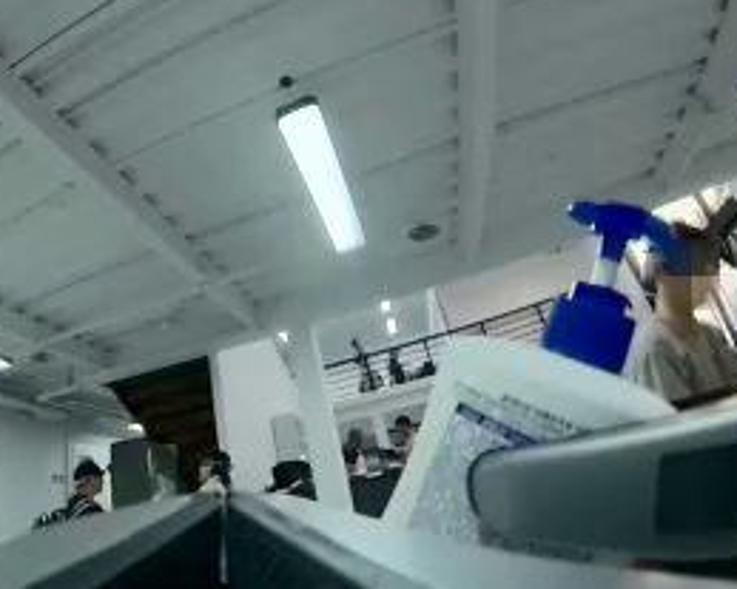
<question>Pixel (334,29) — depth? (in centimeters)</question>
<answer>About 161.9 cm.</answer>
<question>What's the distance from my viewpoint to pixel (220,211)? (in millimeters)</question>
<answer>Roughly 2403 mm.</answer>
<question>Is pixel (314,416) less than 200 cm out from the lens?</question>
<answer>No.</answer>
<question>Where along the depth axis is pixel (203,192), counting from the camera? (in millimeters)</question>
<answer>Close to 2209 mm.</answer>
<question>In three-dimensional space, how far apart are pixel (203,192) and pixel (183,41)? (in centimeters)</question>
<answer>approx 93.6 cm</answer>
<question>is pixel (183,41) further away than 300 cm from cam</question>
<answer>No.</answer>
